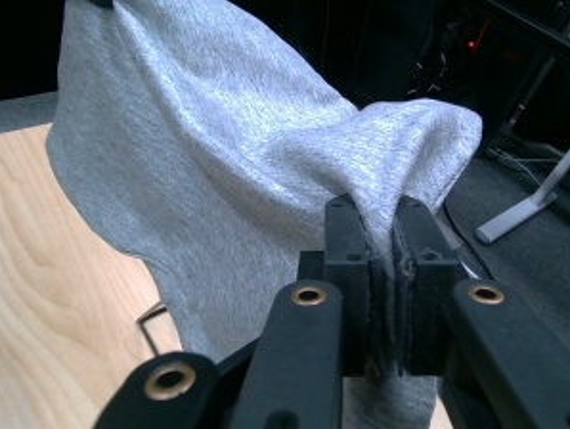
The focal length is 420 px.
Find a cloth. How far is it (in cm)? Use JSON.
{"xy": [211, 142], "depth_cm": 16.2}
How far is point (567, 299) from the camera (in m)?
1.394
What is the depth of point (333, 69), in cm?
175.2
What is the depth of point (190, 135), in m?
0.166
